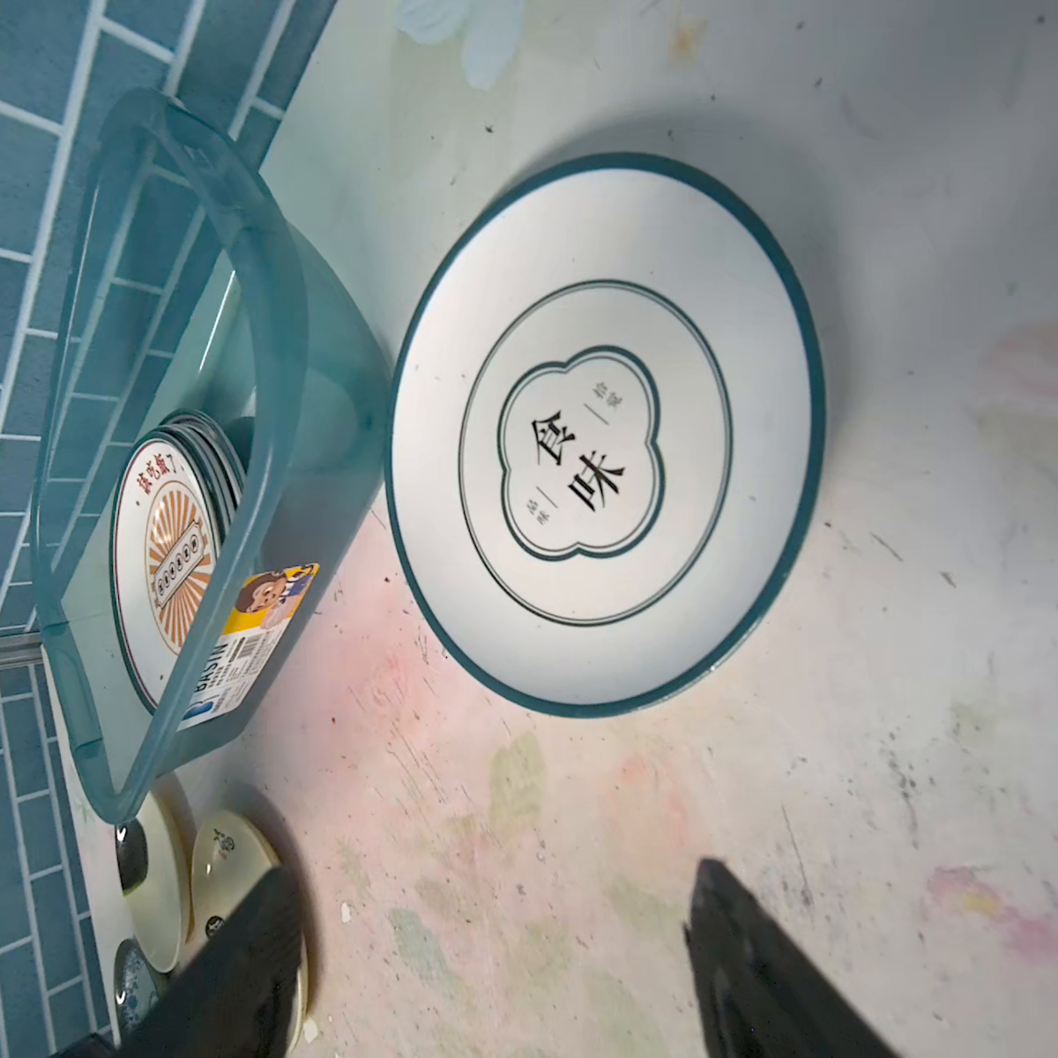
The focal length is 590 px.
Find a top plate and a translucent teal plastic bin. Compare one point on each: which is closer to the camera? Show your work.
Top plate: at (607, 450), depth ≈ 22.4 cm
Translucent teal plastic bin: at (232, 354), depth ≈ 42.0 cm
Comparison: 22.4 < 42.0
Closer: top plate
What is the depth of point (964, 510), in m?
0.155
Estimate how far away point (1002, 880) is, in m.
0.154
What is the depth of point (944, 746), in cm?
16.1
